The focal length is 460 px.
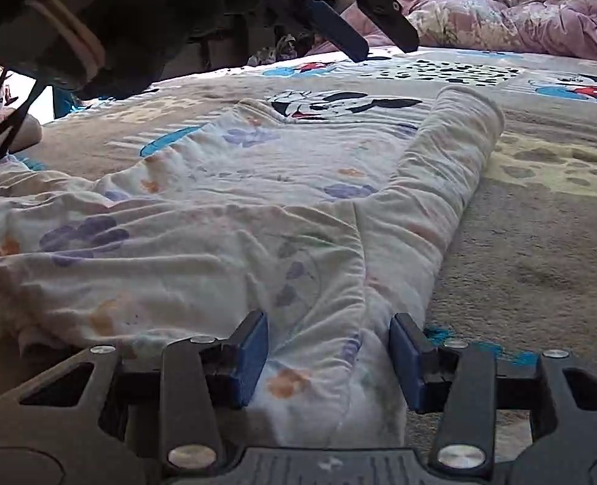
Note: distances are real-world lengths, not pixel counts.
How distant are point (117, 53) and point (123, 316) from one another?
3.62 inches

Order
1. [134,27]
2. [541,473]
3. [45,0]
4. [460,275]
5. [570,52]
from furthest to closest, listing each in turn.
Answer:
[570,52] → [460,275] → [134,27] → [45,0] → [541,473]

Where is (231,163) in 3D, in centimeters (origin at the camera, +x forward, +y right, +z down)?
(35.1, -5.3, -6.1)

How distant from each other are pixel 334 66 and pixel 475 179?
0.753 meters

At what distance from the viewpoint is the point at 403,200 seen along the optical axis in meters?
0.230

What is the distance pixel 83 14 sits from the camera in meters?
0.131

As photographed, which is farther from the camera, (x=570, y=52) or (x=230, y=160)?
(x=570, y=52)

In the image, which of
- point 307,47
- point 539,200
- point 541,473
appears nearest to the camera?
point 541,473

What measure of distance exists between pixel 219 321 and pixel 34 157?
495mm

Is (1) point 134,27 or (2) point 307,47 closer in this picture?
(1) point 134,27

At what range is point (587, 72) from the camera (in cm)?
84.0

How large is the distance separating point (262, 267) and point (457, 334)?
0.086m

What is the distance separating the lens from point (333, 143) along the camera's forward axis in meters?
0.374

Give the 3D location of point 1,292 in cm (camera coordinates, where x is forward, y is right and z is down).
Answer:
(16.5, -12.7, 2.3)

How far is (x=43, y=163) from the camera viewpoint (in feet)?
1.568

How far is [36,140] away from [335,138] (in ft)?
1.487

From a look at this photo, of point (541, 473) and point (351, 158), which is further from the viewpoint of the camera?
point (351, 158)

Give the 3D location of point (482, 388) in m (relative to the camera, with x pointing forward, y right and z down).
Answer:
(0.075, 0.033, 0.027)

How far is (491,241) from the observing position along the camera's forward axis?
246 mm

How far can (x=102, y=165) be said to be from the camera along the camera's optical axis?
17.12 inches

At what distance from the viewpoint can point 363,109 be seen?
1.738ft

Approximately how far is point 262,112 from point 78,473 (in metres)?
0.445

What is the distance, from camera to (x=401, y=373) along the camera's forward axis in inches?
4.49
